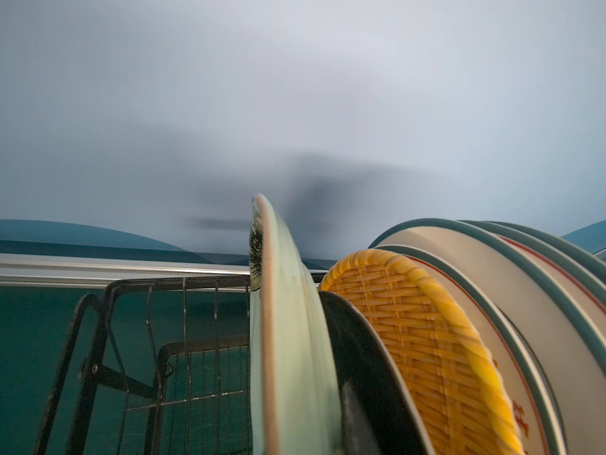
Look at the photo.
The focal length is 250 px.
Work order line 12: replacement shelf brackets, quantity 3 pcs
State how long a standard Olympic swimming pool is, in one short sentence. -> A standard Olympic swimming pool is 50 metres long.
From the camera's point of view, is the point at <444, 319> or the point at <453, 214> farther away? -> The point at <453, 214>
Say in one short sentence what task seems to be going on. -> Dishes seem to be getting loaded into or unloaded from a rack.
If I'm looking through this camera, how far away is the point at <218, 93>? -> Roughly 0.232 meters
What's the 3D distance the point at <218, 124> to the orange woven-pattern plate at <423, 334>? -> Roughly 0.237 meters
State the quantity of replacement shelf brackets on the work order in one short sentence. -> The work order lists 3 pcs of replacement shelf brackets.
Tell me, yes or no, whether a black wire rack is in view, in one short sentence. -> Yes, a black wire rack is in view.
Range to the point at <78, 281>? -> Roughly 0.354 meters
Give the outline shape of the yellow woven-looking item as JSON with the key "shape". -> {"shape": "round"}
